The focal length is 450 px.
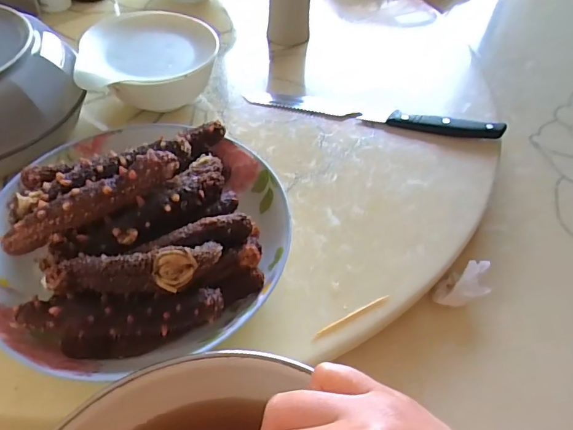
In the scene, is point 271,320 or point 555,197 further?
point 555,197

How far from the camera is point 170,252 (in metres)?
0.248

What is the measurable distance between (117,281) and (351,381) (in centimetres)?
13.5

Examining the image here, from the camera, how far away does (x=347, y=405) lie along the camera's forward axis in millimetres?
178

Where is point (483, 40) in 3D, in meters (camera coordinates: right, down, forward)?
(0.284, -0.252, 0.649)

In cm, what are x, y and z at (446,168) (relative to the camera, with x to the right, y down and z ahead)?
(13.7, -4.0, 38.7)

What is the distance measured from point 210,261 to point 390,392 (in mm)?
121

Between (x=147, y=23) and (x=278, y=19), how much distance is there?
0.461 feet

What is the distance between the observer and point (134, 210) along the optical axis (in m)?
0.267

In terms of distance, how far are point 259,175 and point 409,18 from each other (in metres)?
0.517

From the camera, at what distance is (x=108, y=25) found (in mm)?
396

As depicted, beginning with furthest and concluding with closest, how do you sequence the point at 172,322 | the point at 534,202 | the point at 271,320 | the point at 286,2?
the point at 286,2 > the point at 534,202 > the point at 271,320 > the point at 172,322

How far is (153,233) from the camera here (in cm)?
26.8

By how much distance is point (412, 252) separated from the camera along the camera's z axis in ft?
1.104

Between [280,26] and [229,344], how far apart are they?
1.126ft

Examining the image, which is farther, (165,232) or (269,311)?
(269,311)

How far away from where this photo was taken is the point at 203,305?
0.253 m

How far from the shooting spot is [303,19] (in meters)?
0.481

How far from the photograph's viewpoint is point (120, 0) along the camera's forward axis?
0.551m

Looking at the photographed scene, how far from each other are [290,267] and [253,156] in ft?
0.284

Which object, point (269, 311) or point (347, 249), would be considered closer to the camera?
point (269, 311)

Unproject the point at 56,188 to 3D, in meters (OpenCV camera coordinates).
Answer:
(-0.142, -0.016, 0.277)

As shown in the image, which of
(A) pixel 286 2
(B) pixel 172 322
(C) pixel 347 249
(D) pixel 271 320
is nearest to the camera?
(B) pixel 172 322
